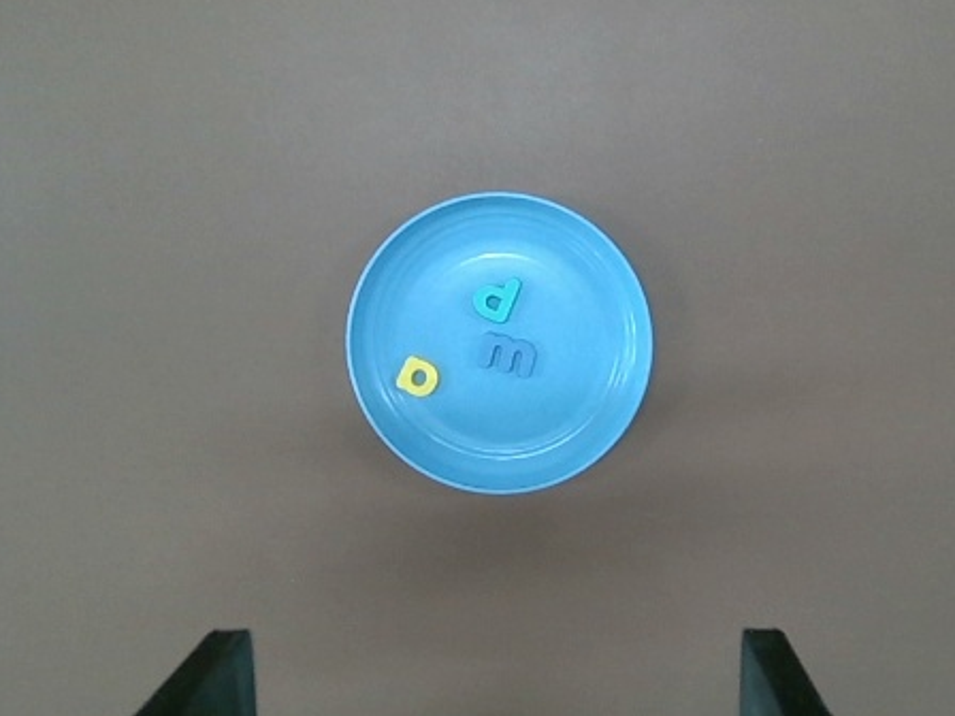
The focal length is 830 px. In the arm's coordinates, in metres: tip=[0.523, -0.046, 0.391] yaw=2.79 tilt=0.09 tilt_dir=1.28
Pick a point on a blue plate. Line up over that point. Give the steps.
Blue plate: at (546, 433)
Spot straight below the gripper: (533, 326)
Error right in the image ~ 0.008 m
Error up in the image ~ -0.073 m
Image right, in the arm's axes = (cos(yaw), sin(yaw)) = (cos(2.79), sin(2.79)) = (-0.939, 0.344)
Image up, in the arm's axes = (-sin(yaw), cos(yaw)) = (-0.344, -0.939)
Move = error right * image right + error up * image up = 0.008 * (-0.939, 0.344) + (-0.073) * (-0.344, -0.939) = (0.018, 0.071) m
Target = tip + move = (0.523, -0.046) + (0.018, 0.071) = (0.541, 0.025) m
Distance to move = sqrt(0.018**2 + 0.071**2) = 0.073 m
Already lined up (within 0.02 m)? 0.073 >= 0.02, so no
